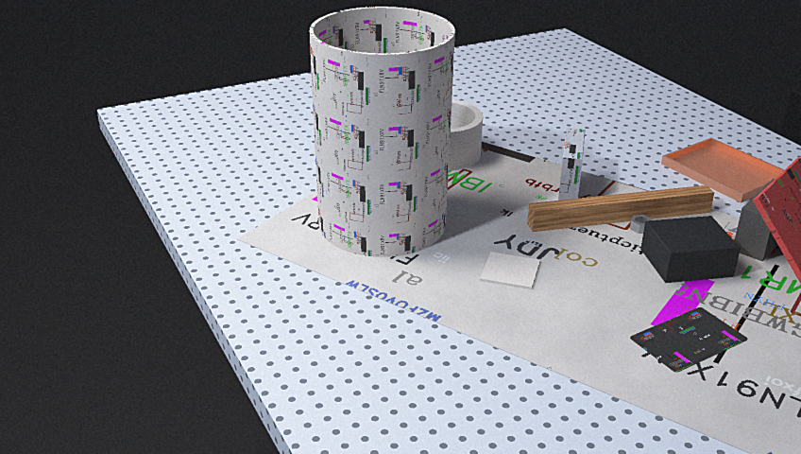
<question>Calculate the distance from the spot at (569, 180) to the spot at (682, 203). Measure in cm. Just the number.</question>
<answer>12</answer>
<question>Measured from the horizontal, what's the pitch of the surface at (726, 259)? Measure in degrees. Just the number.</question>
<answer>90</answer>
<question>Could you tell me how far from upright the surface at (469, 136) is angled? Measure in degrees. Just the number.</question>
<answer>0</answer>
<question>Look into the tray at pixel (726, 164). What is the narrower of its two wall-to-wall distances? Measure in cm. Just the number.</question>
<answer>8</answer>
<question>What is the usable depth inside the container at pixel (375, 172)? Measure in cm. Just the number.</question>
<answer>20</answer>
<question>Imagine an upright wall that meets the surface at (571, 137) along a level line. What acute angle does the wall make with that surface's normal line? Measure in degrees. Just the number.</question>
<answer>0</answer>
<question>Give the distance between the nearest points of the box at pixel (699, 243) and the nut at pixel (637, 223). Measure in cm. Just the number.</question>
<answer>3</answer>
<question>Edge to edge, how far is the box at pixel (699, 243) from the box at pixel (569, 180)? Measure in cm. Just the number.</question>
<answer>10</answer>
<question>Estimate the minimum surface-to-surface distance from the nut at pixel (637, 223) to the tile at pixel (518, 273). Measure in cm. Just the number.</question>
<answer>12</answer>
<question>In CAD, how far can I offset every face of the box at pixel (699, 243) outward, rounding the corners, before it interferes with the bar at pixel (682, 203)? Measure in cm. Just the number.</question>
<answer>5</answer>
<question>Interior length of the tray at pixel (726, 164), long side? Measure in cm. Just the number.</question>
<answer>11</answer>
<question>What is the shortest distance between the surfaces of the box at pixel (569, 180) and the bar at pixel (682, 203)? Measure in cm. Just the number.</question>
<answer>2</answer>
